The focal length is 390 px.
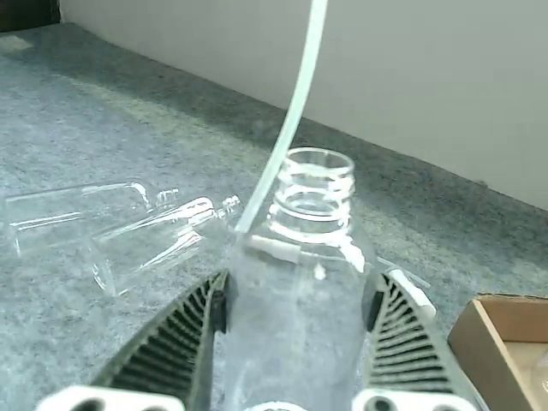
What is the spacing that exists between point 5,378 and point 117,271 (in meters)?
0.084

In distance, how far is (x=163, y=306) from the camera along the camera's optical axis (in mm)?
245

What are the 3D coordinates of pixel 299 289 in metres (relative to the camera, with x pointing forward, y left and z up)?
(0.101, -0.004, -0.022)

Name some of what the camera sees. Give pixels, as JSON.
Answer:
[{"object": "open clear bottle", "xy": [304, 256]}]

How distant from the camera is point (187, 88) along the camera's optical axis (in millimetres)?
523

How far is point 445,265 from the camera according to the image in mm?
319

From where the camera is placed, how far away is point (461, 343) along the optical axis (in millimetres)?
240

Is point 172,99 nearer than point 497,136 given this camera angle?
No

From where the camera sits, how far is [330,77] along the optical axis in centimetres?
46.9

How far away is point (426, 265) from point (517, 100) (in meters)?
0.203

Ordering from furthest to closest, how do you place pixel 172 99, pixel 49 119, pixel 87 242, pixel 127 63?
1. pixel 127 63
2. pixel 172 99
3. pixel 49 119
4. pixel 87 242

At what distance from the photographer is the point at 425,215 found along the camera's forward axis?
372 millimetres

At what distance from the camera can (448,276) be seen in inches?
12.18

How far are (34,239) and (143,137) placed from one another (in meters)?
0.167

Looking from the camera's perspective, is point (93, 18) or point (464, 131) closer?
point (464, 131)

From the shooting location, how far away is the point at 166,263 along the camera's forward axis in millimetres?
274

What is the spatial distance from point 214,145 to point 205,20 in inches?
8.31

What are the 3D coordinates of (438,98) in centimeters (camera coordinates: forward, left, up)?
(42.0, -16.8, 11.6)
